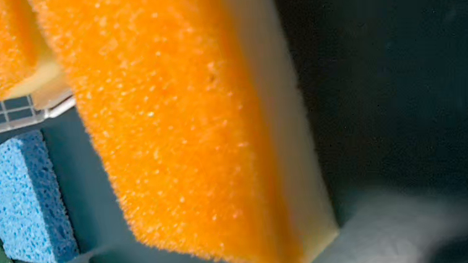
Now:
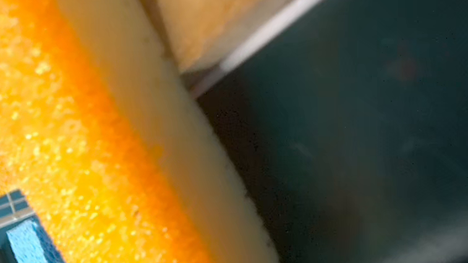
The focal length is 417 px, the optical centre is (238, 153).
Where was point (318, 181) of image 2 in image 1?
[363, 54]
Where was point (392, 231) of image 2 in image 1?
[427, 90]
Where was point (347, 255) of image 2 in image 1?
[381, 119]
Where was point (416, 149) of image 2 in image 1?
[461, 14]
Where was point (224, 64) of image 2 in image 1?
out of view
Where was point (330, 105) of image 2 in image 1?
out of view
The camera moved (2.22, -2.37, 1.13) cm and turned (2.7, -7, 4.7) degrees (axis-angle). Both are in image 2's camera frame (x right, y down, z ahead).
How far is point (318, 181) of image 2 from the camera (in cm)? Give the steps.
Match in image 1: (363, 54)
Lens distortion: small, but non-square pixels can throw off triangulation
Depth by eye ≈ 7.8 cm
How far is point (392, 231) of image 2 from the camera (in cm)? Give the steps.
Match in image 1: (427, 90)
Lens distortion: small, but non-square pixels can throw off triangulation
Depth by eye ≈ 6.9 cm
